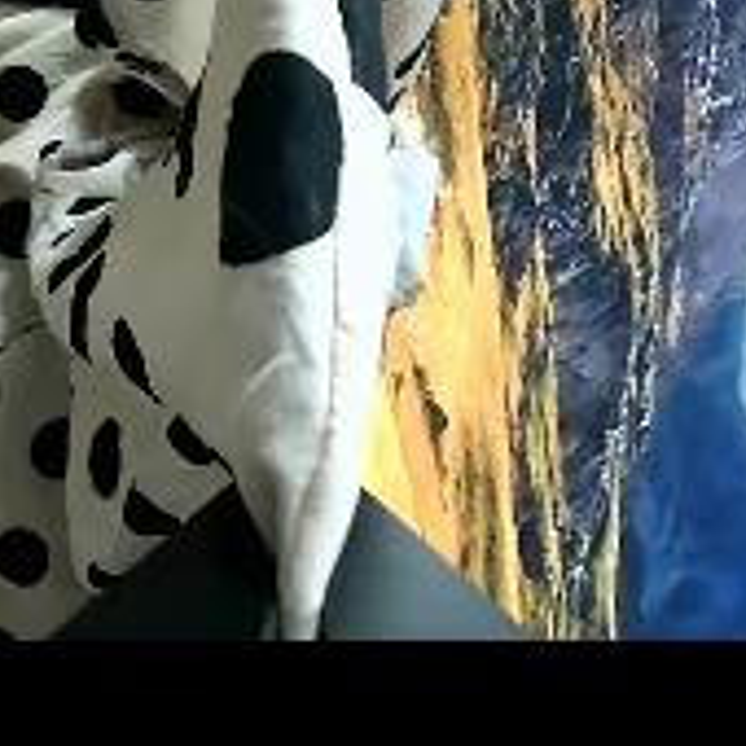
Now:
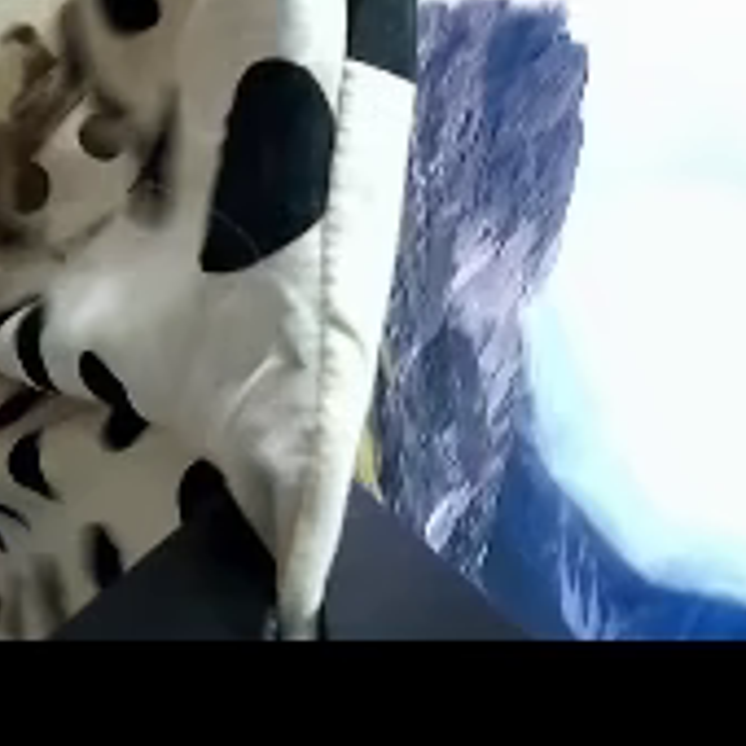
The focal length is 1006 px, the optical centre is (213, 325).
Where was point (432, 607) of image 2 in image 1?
on the gripper
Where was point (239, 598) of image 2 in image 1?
on the gripper
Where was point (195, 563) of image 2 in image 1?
on the gripper
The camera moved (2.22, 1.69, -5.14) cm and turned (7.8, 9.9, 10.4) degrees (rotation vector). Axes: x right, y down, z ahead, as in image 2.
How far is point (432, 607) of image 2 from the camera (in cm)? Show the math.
In image 1: it moves with the camera, so can't triangulate
Estimated depth ≈ 10.9 cm
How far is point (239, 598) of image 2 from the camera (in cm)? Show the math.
In image 1: it moves with the camera, so can't triangulate
Estimated depth ≈ 11.2 cm
